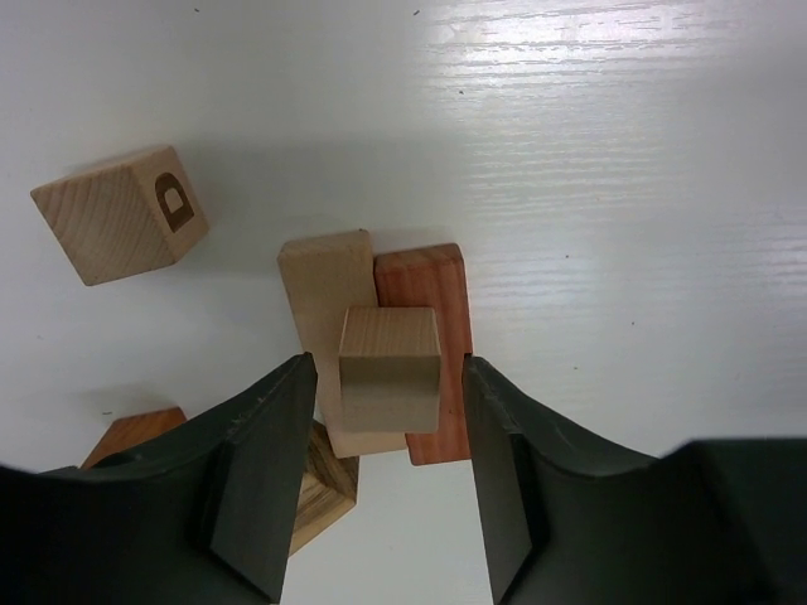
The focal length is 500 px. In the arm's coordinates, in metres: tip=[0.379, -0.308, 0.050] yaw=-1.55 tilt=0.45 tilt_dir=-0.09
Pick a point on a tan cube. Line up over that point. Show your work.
Tan cube: pixel (391, 345)
Where the gripper would land: (385, 364)
Error right in the picture: about 0.002 m
Error up in the picture: about 0.007 m
Picture right, in the arm's axes = (cos(yaw), sin(yaw)) = (cos(-1.55), sin(-1.55)) = (0.021, -1.000)
Picture up, in the arm's axes = (-sin(yaw), cos(yaw)) = (1.000, 0.021)
Move = error right * picture right + error up * picture up = 0.002 * (0.021, -1.000) + 0.007 * (1.000, 0.021) = (0.007, -0.002) m
New position = tip + move = (0.379, -0.308) + (0.007, -0.002) = (0.386, -0.310) m
Distance to move = sqrt(0.007^2 + (-0.002)^2) = 0.007 m
Lined up before the move (within 0.02 m)? 0.007 < 0.02, so yes
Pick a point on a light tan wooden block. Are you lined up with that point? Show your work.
Light tan wooden block: pixel (127, 217)
Where the gripper would land: (385, 364)
Error right in the picture: about -0.070 m
Error up in the picture: about 0.044 m
Picture right, in the arm's axes = (cos(yaw), sin(yaw)) = (cos(-1.55), sin(-1.55)) = (0.021, -1.000)
Picture up, in the arm's axes = (-sin(yaw), cos(yaw)) = (1.000, 0.021)
Move = error right * picture right + error up * picture up = -0.070 * (0.021, -1.000) + 0.044 * (1.000, 0.021) = (0.043, 0.071) m
New position = tip + move = (0.379, -0.308) + (0.043, 0.071) = (0.422, -0.237) m
Distance to move = sqrt(0.043^2 + 0.071^2) = 0.083 m
Lined up (within 0.02 m)? 0.083 >= 0.02, so no
